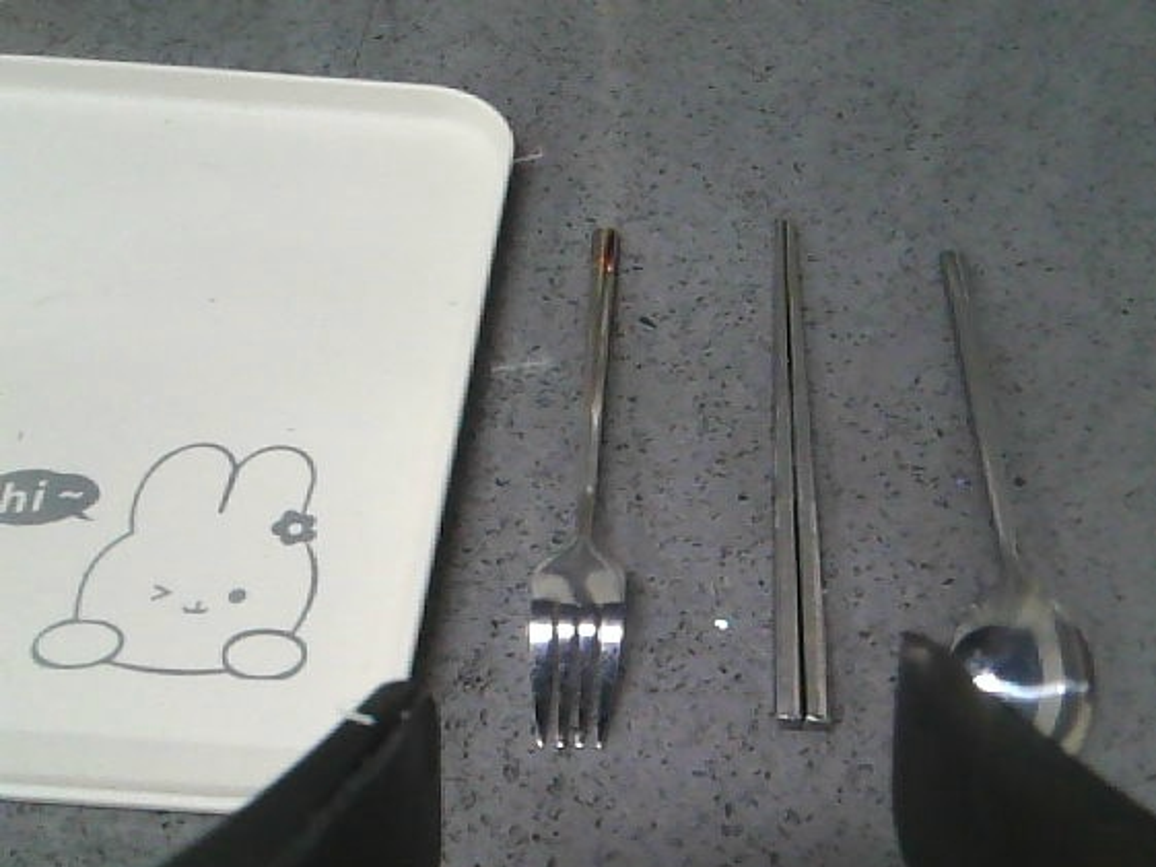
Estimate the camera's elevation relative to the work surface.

Approximately 24.3 cm

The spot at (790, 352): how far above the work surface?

Approximately 0.0 cm

